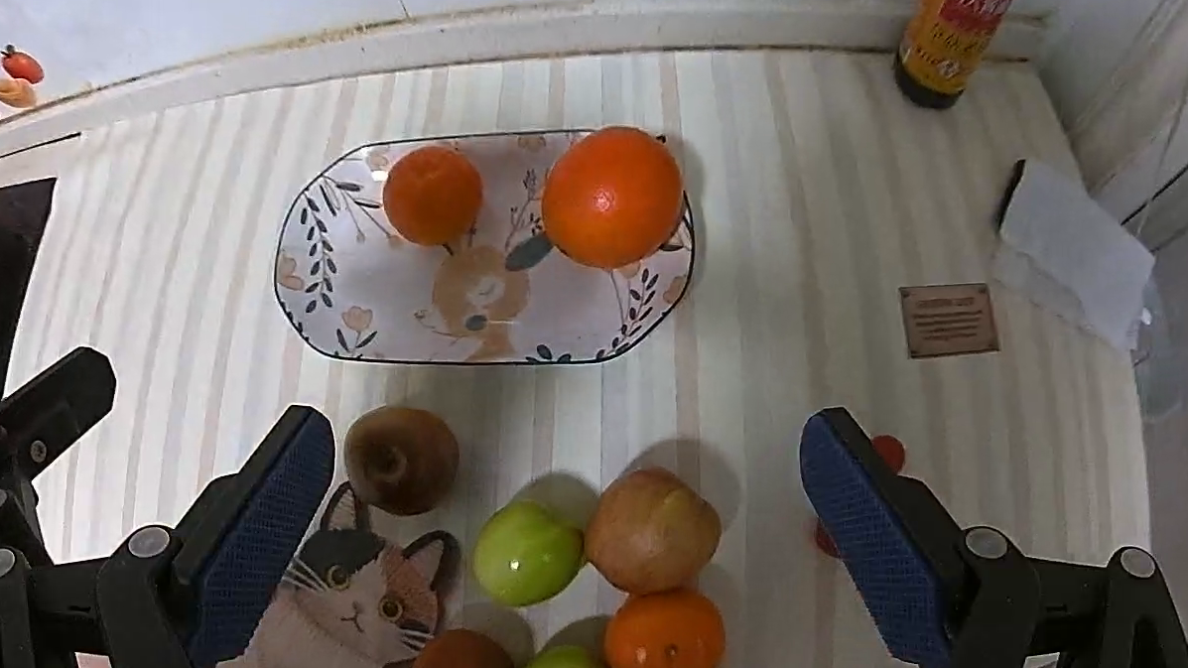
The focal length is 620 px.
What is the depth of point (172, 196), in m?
0.460
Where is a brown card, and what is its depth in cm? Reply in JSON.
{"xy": [946, 319], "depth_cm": 34.5}
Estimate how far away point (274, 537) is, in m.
0.083
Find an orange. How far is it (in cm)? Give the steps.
Position in the image: (615, 193)
Endpoints: (565, 254), (660, 143)
Span in pixels = sqrt((660 - 565)^2 + (254 - 143)^2) = 146 px
Real span ≈ 8.1 cm
Distance from the camera = focal length * real span / span in pixels = 620 * 8.1 / 146 = 34.4 cm
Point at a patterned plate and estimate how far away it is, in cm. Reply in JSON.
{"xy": [361, 296], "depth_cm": 39.0}
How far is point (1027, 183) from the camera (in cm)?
35.4
